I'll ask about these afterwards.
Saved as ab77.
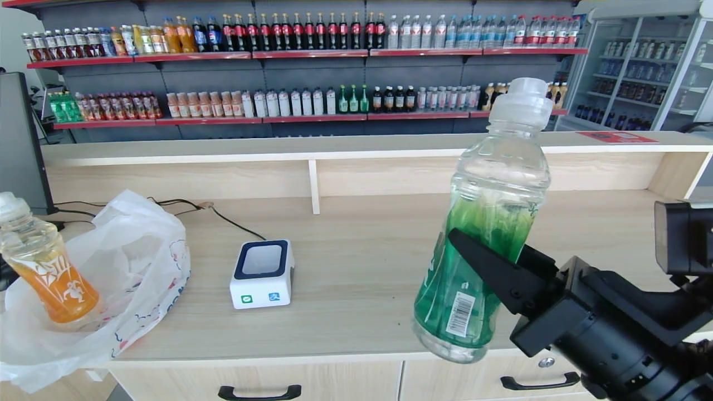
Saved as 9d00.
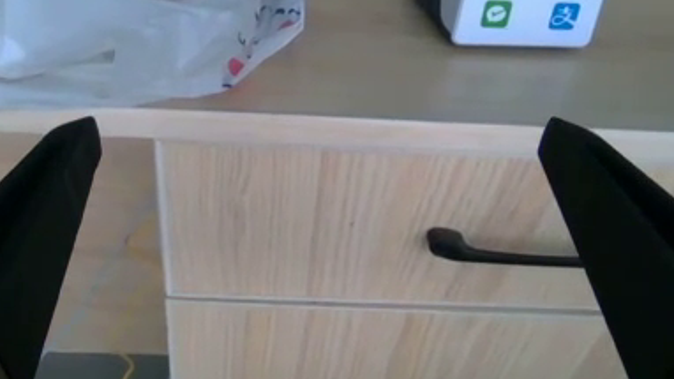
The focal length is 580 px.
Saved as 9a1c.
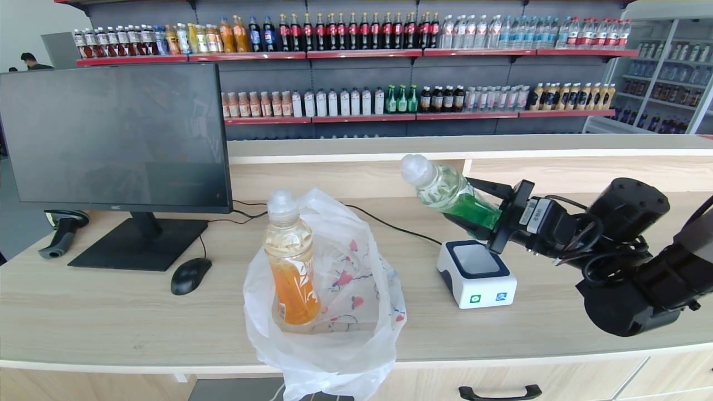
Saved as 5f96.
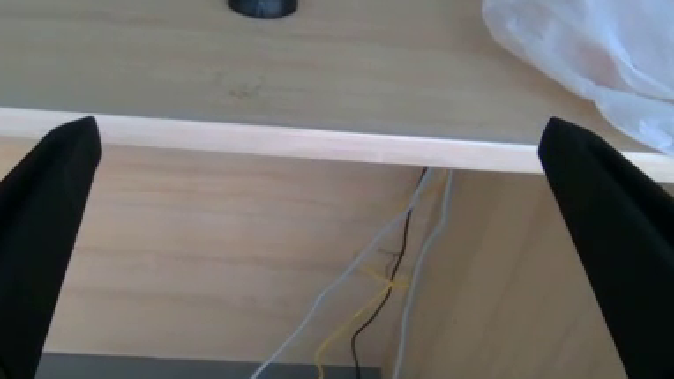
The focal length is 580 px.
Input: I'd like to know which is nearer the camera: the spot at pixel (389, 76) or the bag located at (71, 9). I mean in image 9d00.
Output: the bag located at (71, 9)
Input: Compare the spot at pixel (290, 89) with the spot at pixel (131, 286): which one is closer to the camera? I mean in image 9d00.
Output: the spot at pixel (290, 89)
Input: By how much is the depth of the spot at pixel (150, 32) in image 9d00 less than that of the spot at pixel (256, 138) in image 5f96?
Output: 4.9 cm
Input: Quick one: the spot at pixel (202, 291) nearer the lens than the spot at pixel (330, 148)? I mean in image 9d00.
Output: no
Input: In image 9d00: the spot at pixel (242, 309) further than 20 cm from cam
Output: yes
